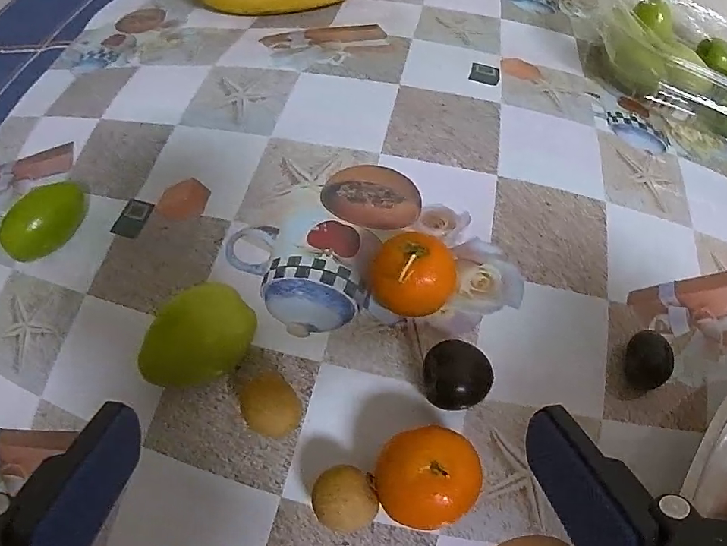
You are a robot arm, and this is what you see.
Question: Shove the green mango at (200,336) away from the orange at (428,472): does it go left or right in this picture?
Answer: left

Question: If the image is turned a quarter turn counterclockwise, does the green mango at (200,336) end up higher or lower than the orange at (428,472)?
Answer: lower

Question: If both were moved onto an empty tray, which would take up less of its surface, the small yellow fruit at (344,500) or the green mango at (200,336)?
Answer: the small yellow fruit

